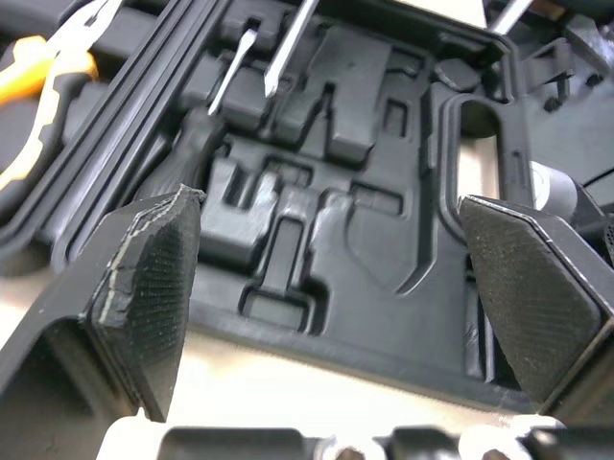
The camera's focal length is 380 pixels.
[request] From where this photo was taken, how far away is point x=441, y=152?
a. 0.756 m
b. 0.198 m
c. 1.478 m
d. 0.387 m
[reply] b
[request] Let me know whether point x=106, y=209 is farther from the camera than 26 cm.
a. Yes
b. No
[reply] b
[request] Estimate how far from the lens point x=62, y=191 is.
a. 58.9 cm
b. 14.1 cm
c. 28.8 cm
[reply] b
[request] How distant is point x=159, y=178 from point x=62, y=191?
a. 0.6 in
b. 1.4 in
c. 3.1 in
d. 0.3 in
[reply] b
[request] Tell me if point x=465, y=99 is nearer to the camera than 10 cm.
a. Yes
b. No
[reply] b
